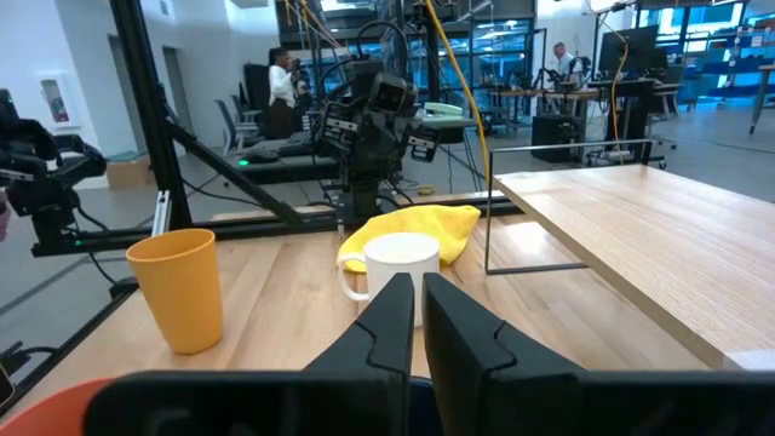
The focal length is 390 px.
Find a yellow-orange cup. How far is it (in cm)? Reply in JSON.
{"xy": [173, 262], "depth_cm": 38.3}
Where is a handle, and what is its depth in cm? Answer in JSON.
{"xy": [354, 256], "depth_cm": 58.4}
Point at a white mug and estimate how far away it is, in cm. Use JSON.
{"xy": [400, 252], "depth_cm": 43.7}
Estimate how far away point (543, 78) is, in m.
4.420
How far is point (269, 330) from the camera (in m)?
0.468
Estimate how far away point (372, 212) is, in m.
0.745
